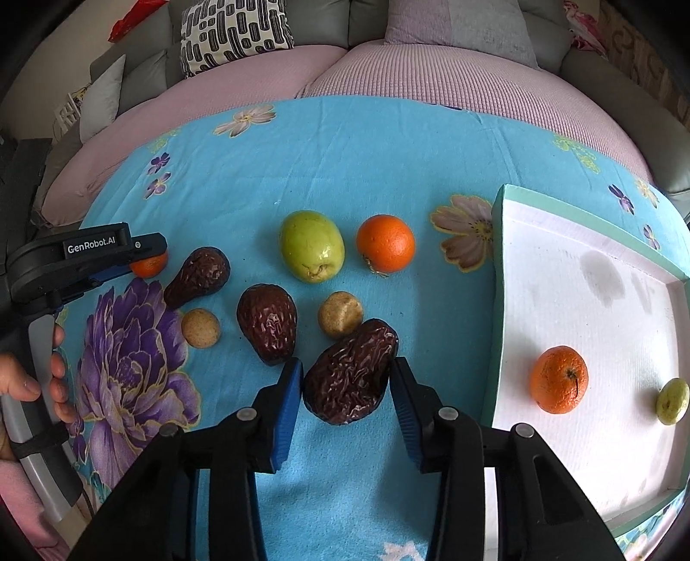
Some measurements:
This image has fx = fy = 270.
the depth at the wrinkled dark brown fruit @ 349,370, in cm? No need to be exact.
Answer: 12 cm
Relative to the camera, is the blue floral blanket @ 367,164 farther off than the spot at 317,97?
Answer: no
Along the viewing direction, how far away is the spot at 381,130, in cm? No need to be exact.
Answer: 23 cm
